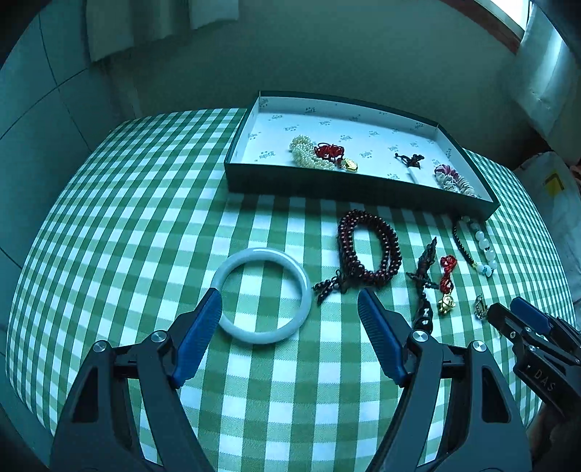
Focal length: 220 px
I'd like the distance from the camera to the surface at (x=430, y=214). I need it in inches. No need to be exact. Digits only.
8
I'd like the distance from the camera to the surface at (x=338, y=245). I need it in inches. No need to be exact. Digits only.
7
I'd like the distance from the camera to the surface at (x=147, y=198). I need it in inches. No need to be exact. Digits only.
8
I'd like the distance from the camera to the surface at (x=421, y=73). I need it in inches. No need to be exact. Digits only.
16
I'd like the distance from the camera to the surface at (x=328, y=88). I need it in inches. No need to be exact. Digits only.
19
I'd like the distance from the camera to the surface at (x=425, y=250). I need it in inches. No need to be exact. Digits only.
7
